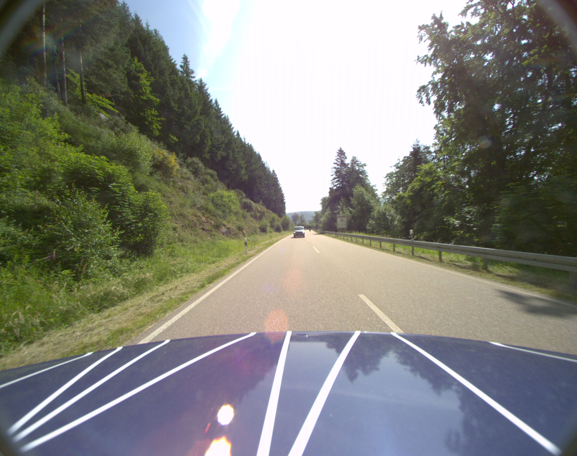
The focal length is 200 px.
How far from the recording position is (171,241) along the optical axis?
1163cm

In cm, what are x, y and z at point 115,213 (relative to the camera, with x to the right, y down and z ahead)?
(-673, -66, 781)

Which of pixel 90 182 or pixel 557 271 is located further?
pixel 90 182

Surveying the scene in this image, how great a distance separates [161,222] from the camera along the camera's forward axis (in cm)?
916

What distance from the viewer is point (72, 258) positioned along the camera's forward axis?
5.59m

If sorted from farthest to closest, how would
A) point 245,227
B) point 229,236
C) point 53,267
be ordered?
1. point 245,227
2. point 229,236
3. point 53,267

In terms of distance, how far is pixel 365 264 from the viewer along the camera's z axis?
8.73m

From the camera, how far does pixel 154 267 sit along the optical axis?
8151 mm

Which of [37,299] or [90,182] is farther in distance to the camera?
[90,182]

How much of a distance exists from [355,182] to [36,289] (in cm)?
6464

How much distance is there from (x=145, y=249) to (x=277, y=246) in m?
11.2

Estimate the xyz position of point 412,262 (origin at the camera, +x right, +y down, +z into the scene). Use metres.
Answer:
(5.51, 1.44, 9.10)

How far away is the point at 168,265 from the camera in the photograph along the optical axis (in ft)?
25.0

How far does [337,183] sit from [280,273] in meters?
68.8

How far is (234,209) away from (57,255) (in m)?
25.0

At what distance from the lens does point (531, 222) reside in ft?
25.3

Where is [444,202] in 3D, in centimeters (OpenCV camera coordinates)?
(1389, -246, 1817)

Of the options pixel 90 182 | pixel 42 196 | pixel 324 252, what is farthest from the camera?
pixel 324 252

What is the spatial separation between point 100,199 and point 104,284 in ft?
10.9

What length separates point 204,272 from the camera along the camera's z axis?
8.73m

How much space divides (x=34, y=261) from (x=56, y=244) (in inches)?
59.8

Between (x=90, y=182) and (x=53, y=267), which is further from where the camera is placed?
(x=90, y=182)

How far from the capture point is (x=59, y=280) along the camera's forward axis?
488 cm
